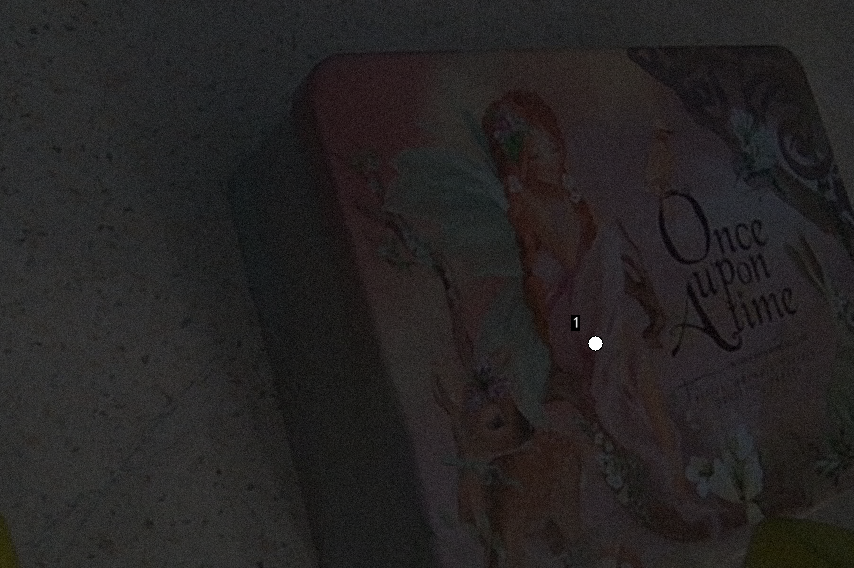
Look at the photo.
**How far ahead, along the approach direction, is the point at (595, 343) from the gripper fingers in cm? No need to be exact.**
13 centimeters

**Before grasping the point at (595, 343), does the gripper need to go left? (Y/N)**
N

